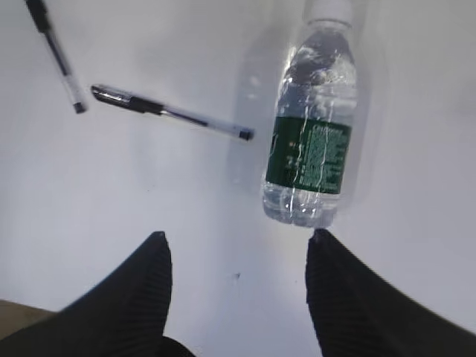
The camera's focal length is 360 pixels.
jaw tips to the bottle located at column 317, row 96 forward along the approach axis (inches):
6
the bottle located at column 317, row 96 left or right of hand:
right
